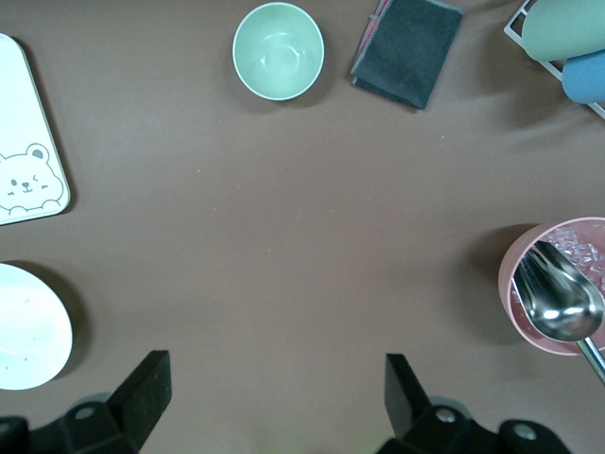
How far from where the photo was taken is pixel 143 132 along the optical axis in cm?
55.6

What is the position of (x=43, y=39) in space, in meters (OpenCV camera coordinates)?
(-0.382, -0.277, 0.532)

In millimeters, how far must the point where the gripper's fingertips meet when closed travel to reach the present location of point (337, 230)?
424

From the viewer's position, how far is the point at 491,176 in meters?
0.555

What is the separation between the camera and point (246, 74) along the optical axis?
1.649 feet

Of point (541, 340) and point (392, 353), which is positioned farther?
point (392, 353)

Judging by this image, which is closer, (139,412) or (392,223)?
(139,412)

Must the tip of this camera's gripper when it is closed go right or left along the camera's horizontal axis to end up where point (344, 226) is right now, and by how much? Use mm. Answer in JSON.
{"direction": "right", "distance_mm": 73}

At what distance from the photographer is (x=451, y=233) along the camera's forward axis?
0.575 m

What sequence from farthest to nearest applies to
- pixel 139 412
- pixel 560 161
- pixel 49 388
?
1. pixel 49 388
2. pixel 560 161
3. pixel 139 412

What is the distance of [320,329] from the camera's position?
24.20 inches

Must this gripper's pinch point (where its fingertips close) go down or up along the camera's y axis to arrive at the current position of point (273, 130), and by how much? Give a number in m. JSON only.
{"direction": "up", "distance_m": 0.208}

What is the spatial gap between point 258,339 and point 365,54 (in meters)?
0.473

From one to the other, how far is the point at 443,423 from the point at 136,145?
0.576 m

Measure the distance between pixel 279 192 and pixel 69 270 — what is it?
0.377m

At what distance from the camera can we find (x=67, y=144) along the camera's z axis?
0.562 metres

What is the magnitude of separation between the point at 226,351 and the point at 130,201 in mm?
294

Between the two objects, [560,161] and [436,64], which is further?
[560,161]

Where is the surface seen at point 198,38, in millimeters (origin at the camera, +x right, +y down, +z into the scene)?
(-155, -275, 526)

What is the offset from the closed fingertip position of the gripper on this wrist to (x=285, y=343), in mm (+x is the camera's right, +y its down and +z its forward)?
(-21, 136, 458)

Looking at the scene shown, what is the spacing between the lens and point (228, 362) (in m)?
0.631

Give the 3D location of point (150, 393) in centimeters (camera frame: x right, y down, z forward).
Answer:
(-5.5, 5.9, 13.0)

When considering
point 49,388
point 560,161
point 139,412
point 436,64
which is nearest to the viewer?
point 139,412

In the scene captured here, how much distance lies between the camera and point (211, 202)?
1.888 feet

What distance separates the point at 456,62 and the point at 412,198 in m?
0.203

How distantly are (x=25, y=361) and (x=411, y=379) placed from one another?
73.5cm

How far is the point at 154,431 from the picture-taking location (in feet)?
2.174
